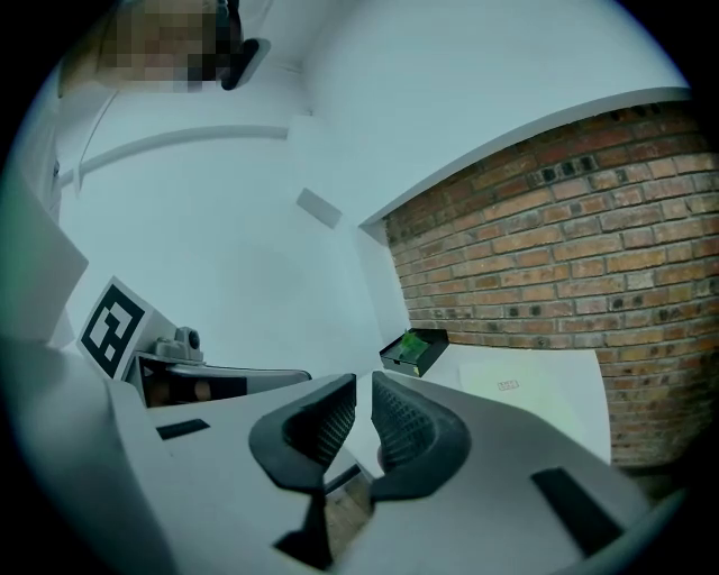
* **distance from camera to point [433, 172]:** 19 inches.
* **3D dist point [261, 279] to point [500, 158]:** 43 inches.
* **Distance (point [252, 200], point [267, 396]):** 39 inches.
